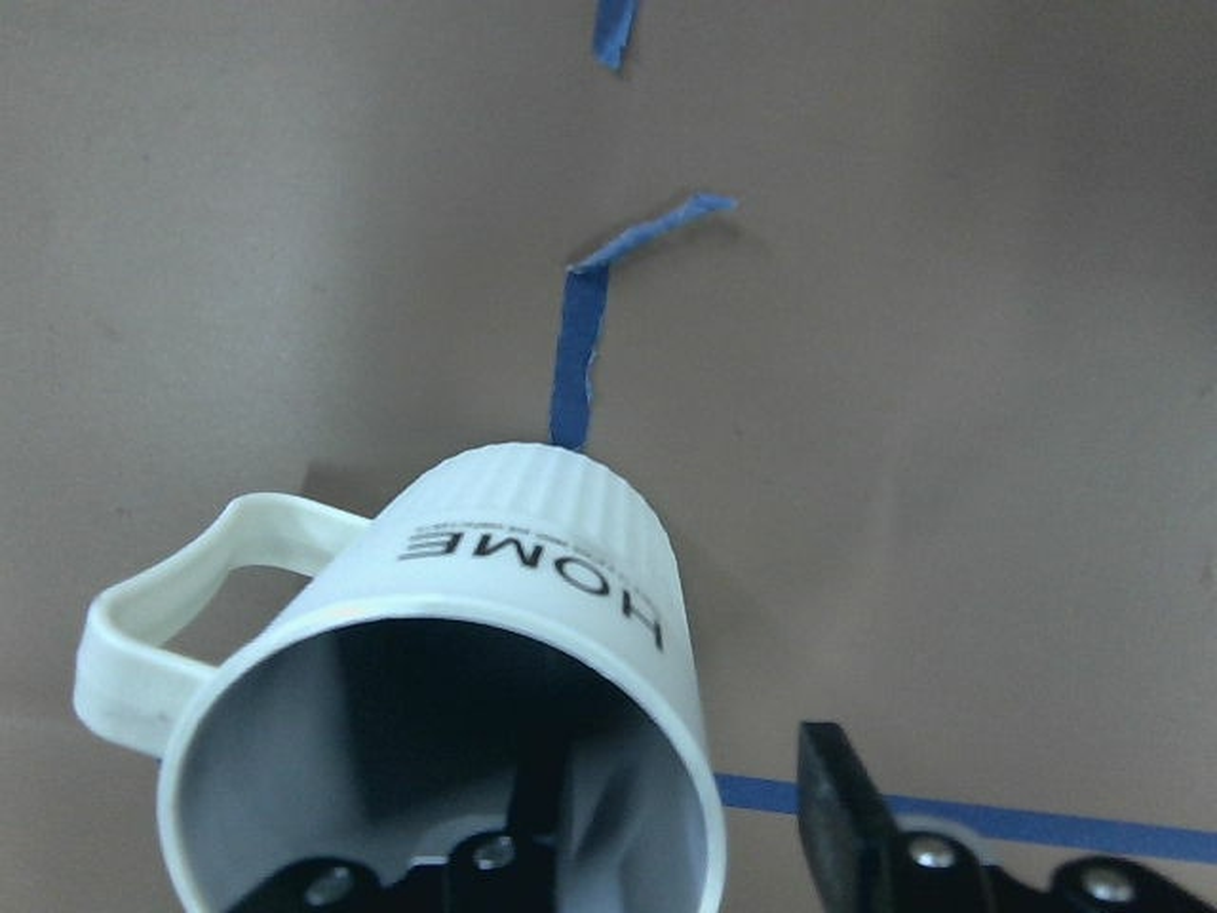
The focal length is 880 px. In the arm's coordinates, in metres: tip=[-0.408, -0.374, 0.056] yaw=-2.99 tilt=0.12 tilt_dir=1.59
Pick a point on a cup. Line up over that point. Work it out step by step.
Cup: pixel (310, 765)
Going straight down, the gripper lands at: (682, 776)
Gap right in the picture: about -0.071 m
Gap up in the picture: about 0.000 m
Picture right, in the arm's axes = (cos(yaw), sin(yaw)) = (cos(-2.99), sin(-2.99)) = (-0.989, -0.151)
Picture up, in the arm's axes = (-sin(yaw), cos(yaw)) = (0.151, -0.989)
Move = gap right * picture right + gap up * picture up = -0.071 * (-0.989, -0.151) + 0.000 * (0.151, -0.989) = (0.070, 0.011) m
Goal = tip + move = (-0.408, -0.374) + (0.070, 0.011) = (-0.338, -0.363) m
Distance to move = sqrt(0.070^2 + 0.011^2) = 0.071 m
Lined up already (within 0.02 m)? 0.071 >= 0.02, so no
